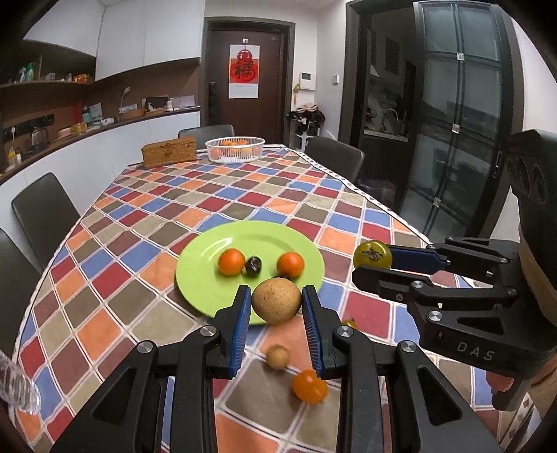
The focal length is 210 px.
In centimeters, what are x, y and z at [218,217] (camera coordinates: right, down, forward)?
(-12.5, -4.1, 45.0)

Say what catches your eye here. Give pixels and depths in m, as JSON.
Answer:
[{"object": "green plate", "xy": [205, 279], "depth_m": 0.292}, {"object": "orange tomato", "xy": [309, 386], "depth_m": 0.160}, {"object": "small tan fruit", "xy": [279, 357], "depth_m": 0.191}, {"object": "round tan fruit", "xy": [277, 305], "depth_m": 0.113}, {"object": "yellow-green tomato", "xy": [371, 254], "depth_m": 0.138}, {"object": "wicker box", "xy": [169, 152], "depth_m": 0.804}]

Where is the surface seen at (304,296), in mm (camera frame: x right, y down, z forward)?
(16, 33, 114)

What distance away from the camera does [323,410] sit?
158mm

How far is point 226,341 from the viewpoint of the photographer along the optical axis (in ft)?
0.259

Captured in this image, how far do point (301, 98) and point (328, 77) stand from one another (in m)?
0.413

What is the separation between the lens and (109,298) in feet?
0.812

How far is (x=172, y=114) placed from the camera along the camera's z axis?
4.943 ft

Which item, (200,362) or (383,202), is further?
(383,202)

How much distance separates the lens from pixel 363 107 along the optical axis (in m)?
1.613

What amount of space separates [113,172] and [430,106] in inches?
101.06

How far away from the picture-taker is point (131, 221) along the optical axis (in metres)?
0.433

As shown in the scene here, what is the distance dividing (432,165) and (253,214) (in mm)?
1283

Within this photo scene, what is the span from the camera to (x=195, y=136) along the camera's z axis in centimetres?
113.5

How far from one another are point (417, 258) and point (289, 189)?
50.0cm

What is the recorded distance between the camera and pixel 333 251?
0.372 m

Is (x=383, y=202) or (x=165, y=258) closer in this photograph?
(x=165, y=258)
